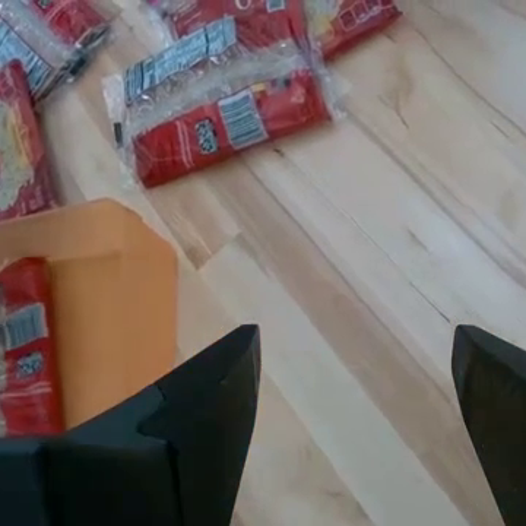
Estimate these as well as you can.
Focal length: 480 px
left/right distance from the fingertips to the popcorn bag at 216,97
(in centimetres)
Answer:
left 8.2 centimetres
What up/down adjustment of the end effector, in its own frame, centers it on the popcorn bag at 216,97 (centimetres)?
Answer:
up 5.1 centimetres
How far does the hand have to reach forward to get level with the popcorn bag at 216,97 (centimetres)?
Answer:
26.7 centimetres
